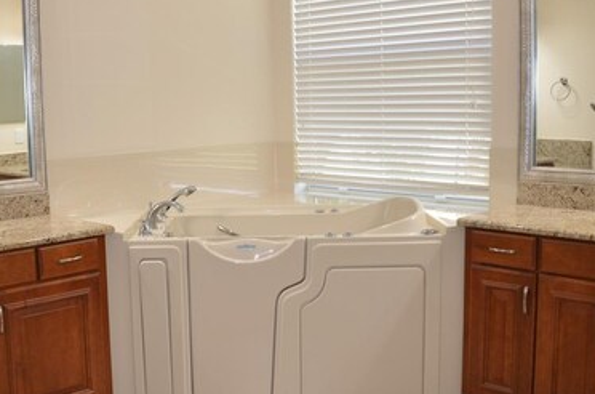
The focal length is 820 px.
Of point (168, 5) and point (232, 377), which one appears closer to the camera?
point (232, 377)

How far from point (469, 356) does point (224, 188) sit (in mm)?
1642

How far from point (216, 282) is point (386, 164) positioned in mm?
1368

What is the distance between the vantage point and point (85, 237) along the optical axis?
3.13 meters

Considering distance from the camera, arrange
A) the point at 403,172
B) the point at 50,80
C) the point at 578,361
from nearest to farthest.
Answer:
the point at 578,361 < the point at 50,80 < the point at 403,172

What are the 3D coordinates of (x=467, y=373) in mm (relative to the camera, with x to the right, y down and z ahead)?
(671, 701, 3327)

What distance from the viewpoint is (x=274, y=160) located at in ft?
15.2

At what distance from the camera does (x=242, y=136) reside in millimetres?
4488

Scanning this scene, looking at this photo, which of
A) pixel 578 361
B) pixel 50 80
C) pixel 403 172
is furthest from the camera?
pixel 403 172

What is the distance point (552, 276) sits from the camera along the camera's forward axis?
3.06 m

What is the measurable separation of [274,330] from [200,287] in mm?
342

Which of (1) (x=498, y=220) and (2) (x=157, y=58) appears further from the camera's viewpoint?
(2) (x=157, y=58)

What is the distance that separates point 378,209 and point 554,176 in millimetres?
854

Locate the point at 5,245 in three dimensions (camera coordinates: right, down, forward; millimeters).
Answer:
(-1043, 175, 2869)

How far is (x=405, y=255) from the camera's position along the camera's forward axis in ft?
10.8

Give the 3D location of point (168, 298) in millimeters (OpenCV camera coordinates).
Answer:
(-515, 406, 3260)

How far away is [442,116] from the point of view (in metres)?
4.02

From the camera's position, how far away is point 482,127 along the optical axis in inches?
152

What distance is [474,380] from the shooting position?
10.9 feet

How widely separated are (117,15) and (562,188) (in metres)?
2.13

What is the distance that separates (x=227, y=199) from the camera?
4367 mm

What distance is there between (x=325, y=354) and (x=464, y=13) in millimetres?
1710

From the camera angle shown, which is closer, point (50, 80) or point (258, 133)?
point (50, 80)
